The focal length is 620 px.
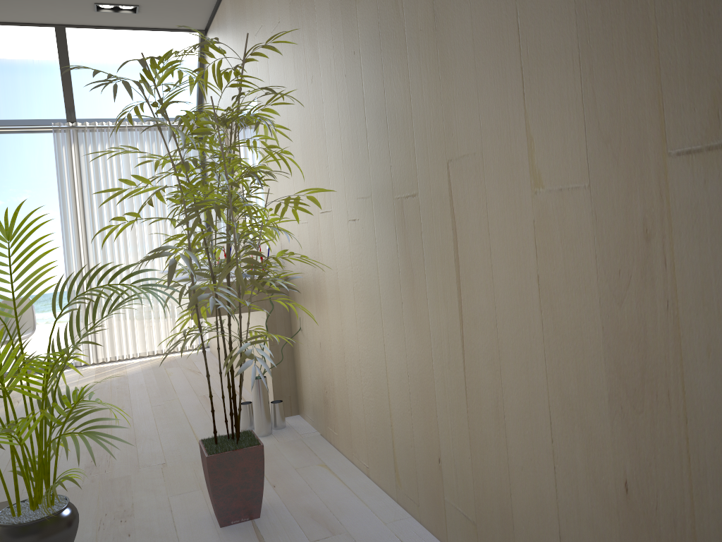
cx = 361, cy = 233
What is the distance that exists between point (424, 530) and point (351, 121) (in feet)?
4.79

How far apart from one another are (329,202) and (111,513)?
1481 millimetres

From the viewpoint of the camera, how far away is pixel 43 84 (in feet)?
47.9

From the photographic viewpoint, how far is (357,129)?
2.33m

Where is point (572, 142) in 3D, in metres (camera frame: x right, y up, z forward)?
(0.43, 0.19, 1.27)

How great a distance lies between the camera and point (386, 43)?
2045mm

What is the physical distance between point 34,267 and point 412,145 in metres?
14.8

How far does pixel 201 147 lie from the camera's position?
7.19ft

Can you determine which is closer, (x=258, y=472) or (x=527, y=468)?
(x=527, y=468)

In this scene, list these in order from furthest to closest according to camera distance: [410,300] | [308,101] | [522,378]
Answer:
[308,101] → [410,300] → [522,378]

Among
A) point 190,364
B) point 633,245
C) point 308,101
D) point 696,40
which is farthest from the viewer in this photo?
point 190,364

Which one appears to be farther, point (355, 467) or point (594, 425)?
point (355, 467)

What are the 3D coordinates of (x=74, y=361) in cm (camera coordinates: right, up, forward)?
(-244, -109, 531)

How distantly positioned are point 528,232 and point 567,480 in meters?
0.55

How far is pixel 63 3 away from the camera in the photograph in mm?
4402

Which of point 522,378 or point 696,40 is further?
point 522,378

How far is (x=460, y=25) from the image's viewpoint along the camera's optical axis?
63.8 inches

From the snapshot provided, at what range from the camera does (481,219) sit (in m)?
1.61

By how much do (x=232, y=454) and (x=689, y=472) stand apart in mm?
1535

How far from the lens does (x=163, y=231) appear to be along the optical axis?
5.63 metres

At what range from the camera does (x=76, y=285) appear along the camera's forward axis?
533 centimetres

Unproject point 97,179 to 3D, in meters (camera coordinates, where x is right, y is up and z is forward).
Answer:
(-2.28, 0.47, 5.40)

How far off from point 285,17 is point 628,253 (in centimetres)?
237
